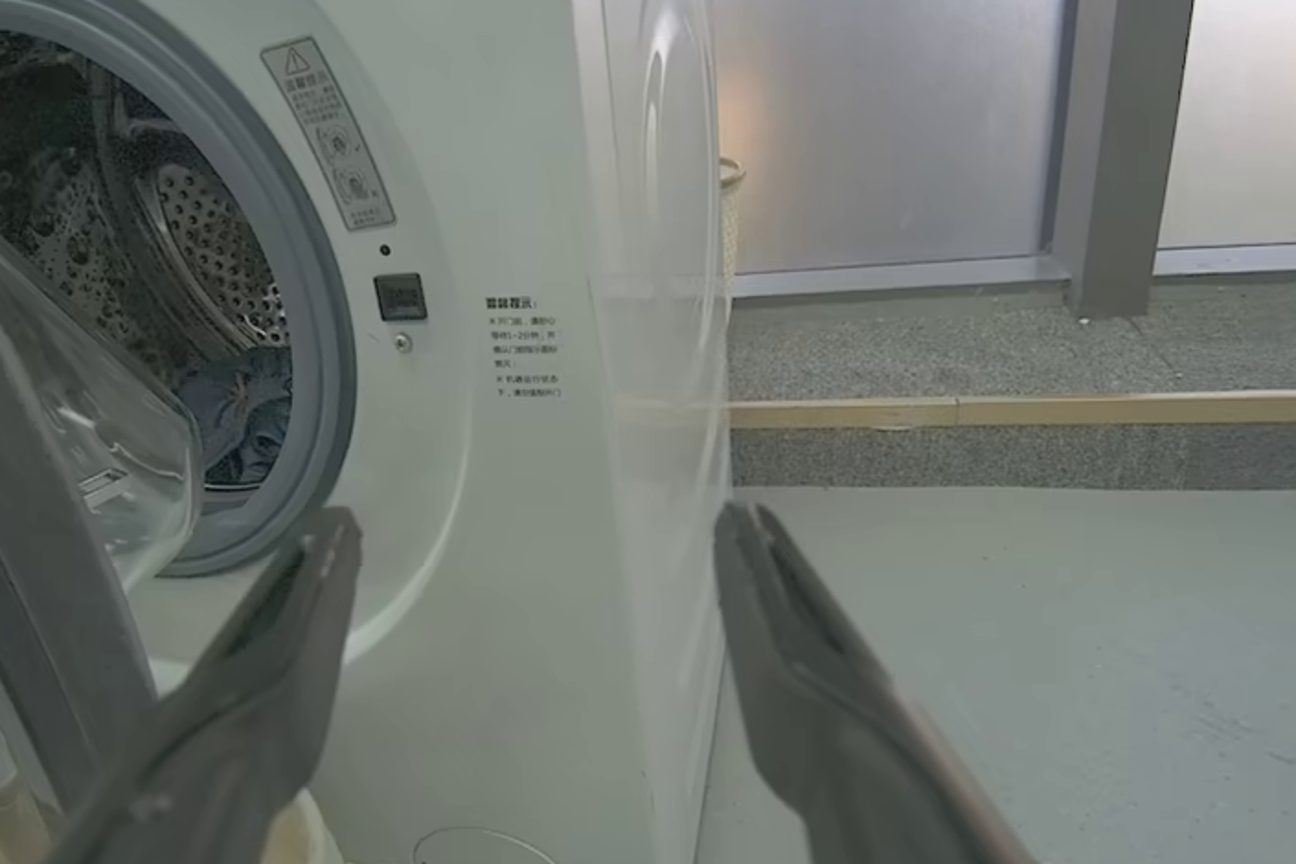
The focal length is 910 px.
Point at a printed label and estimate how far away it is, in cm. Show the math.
Pixel: (298, 67)
Edges: (287, 45), (377, 224)
Size in pixels = √((377 - 287)² + (224 - 45)²) = 200 px
Physical size ≈ 8.4 cm
Distance from the camera = focal length · physical size / size in pixels = 910 · 8.4 / 200 = 38.2 cm
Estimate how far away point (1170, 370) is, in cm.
101.4
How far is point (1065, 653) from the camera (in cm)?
81.6
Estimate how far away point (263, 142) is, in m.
0.41
